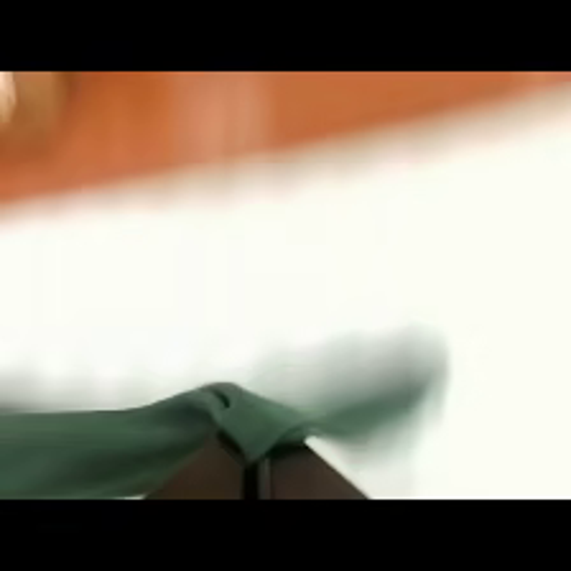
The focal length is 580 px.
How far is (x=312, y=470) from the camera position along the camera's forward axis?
0.147 metres

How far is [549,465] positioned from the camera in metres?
0.483

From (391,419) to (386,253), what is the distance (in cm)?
17.0

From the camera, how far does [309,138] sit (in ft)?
2.075

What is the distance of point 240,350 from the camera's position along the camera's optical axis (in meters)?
0.608

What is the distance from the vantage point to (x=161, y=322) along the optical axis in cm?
64.9

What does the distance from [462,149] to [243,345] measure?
0.297 metres

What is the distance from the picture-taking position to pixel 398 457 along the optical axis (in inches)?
20.33

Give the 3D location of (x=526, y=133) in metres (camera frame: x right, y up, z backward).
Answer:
(0.262, 0.173, -0.553)

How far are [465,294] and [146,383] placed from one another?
13.22 inches

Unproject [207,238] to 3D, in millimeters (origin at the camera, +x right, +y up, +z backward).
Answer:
(-46, 91, -669)

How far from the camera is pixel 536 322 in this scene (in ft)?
1.740

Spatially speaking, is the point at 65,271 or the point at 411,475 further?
the point at 65,271

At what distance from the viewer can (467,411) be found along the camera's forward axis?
517 mm

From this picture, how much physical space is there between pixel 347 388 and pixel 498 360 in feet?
0.449

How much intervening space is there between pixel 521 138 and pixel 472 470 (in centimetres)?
31.2

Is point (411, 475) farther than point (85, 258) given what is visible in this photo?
No

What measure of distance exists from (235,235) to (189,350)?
140 millimetres

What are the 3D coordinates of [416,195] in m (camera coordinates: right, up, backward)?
(0.173, 0.125, -0.597)

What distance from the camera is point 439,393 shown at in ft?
1.738
